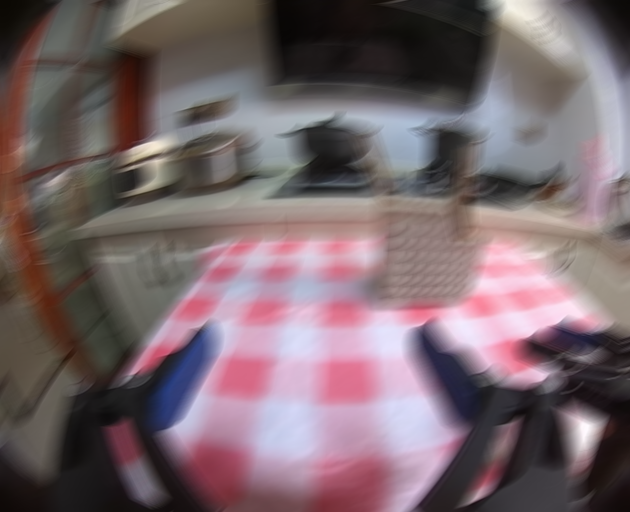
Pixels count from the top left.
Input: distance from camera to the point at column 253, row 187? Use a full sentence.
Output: The photo places the point at column 253, row 187 at a depth of 76.4 cm.
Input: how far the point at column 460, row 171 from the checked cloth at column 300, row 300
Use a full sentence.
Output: The actual distance between the point at column 460, row 171 and the checked cloth at column 300, row 300 is close to 32.8 cm.
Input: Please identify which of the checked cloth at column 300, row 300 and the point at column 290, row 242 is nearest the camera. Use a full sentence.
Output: In this photo, of the checked cloth at column 300, row 300 and the point at column 290, row 242, the one closer to the camera is the checked cloth at column 300, row 300.
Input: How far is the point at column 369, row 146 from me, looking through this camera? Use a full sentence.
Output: Measured from the camera, the point at column 369, row 146 is 33.3 cm away.
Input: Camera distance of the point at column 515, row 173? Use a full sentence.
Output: The camera is separated from the point at column 515, row 173 by 96.6 cm.
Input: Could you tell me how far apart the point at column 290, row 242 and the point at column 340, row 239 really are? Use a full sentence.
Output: The Euclidean distance from the point at column 290, row 242 to the point at column 340, row 239 measures 11.8 cm.
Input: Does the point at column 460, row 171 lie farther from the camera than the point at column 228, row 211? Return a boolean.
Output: False
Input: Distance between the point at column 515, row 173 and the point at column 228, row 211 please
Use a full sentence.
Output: The real-world distance between the point at column 515, row 173 and the point at column 228, row 211 is approximately 146.6 cm.
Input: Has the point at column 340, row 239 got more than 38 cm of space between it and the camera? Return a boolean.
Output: True
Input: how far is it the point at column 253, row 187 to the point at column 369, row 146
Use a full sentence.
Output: Going straight from the point at column 253, row 187 to the point at column 369, row 146 covers 52.1 cm.
